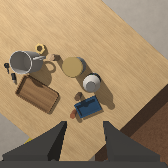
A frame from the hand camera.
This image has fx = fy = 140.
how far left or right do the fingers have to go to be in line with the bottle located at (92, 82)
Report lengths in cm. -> 1.1 cm to the right.
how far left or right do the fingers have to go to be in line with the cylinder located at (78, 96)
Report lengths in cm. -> 4.3 cm to the left.
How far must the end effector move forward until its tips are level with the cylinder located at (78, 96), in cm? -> Approx. 37.7 cm.
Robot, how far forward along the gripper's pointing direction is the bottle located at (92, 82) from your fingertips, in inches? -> Approx. 11.6 in.
